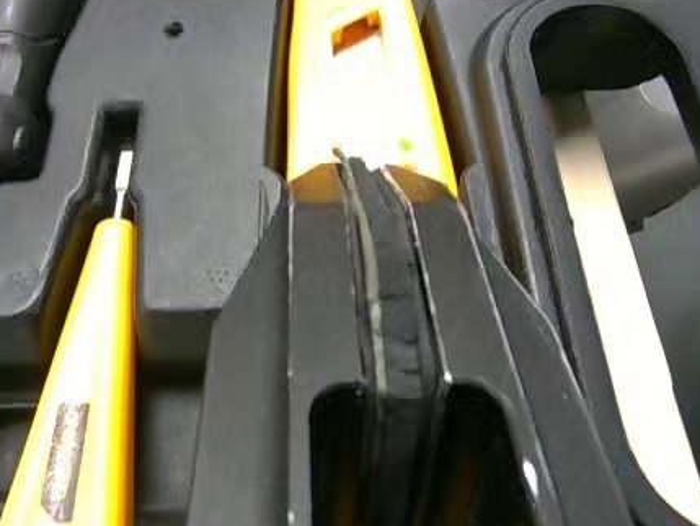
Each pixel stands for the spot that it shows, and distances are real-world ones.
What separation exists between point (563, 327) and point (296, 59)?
2.74 inches

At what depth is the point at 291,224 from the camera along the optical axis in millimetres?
80

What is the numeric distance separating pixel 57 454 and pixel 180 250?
0.03 metres

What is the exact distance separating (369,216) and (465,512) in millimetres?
34

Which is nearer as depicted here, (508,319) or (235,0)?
(508,319)

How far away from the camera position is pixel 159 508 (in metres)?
0.09

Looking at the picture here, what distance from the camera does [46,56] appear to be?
11.7 cm

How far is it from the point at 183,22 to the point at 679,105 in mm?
91

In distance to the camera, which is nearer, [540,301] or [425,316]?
[425,316]

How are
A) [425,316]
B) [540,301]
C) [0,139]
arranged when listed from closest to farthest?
[425,316], [540,301], [0,139]

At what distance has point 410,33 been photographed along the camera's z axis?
0.12 metres

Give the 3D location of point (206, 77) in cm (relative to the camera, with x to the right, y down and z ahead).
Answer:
(-2.6, -3.4, 11.5)

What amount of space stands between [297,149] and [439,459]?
6.2cm

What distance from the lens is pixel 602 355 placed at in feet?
0.26

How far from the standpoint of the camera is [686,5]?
110 millimetres

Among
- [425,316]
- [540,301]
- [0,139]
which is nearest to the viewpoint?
[425,316]

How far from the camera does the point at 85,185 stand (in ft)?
0.35

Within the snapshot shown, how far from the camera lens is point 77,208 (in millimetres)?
105

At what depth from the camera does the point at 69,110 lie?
4.40 inches

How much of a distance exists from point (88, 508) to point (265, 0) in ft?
0.31

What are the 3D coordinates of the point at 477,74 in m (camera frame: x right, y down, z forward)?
(0.022, -0.033, 0.110)

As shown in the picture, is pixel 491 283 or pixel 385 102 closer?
pixel 491 283

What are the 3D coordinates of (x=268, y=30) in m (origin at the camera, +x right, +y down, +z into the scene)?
(-0.016, -0.044, 0.119)
